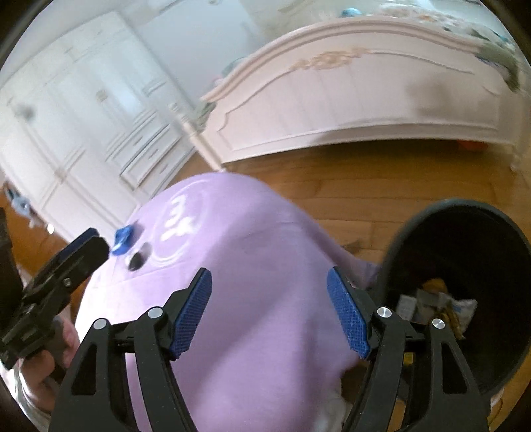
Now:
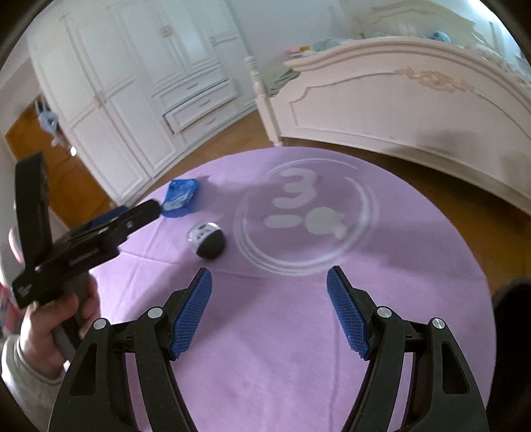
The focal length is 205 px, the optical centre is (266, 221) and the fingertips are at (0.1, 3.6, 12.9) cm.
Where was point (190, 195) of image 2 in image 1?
[127, 236]
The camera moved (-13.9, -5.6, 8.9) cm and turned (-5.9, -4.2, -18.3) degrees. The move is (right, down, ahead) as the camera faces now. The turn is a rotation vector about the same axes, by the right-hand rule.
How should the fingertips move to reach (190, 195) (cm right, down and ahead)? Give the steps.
In image 1: (127, 236)
Lens distortion: too large to triangulate
Estimated depth ≈ 27.0 cm
Right of the camera ≈ -10.5 cm
Down from the camera ≈ -3.6 cm
From the fingertips = (right, down, depth) − fingertips = (-10.5, -3.6, 27.0) − (0.1, 3.6, 12.9) = (-10.6, -7.2, 14.1) cm
Would closing now pinch that exact spot? no
